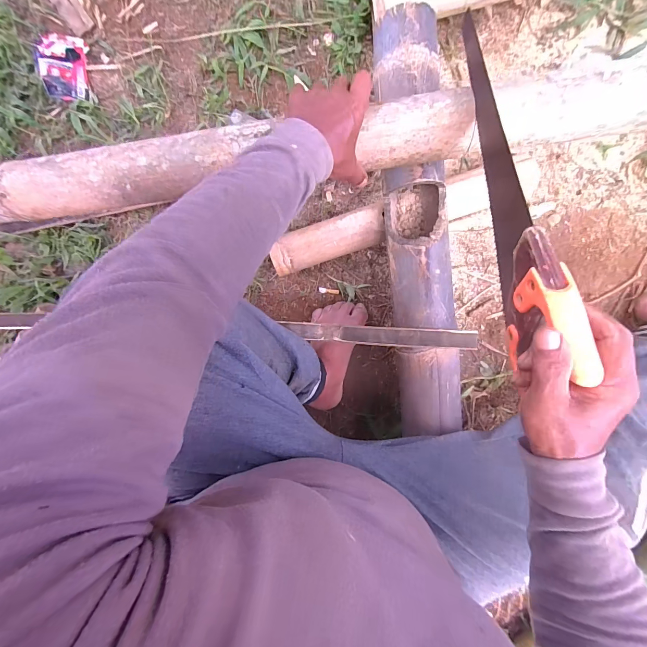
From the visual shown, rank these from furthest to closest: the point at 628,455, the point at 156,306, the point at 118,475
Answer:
the point at 628,455 → the point at 156,306 → the point at 118,475

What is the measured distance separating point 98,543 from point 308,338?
407mm

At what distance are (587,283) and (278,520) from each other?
715mm

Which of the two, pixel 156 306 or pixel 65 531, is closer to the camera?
pixel 65 531

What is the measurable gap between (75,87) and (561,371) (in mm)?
945

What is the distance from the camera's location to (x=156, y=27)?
2.186 feet

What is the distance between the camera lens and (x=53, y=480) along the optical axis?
0.387 ft

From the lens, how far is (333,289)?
64.4 cm

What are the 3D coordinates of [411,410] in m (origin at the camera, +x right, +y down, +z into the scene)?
(0.142, 0.141, 0.529)

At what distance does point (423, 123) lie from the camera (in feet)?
1.306

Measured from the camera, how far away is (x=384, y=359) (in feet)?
2.092

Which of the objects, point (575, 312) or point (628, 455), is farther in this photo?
point (628, 455)

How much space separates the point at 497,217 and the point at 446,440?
299mm

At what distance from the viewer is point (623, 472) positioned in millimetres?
407

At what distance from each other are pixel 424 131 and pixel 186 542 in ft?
1.507

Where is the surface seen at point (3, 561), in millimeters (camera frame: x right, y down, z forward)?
(-93, 69, 95)

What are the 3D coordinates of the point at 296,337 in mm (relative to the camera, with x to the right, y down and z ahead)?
(-41, 21, 504)

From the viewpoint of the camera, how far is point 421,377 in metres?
0.514

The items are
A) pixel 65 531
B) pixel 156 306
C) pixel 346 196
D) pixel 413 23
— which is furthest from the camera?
pixel 346 196

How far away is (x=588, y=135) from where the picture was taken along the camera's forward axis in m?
0.418

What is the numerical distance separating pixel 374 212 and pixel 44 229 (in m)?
0.677

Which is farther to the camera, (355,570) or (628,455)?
(628,455)

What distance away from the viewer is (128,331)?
0.555ft
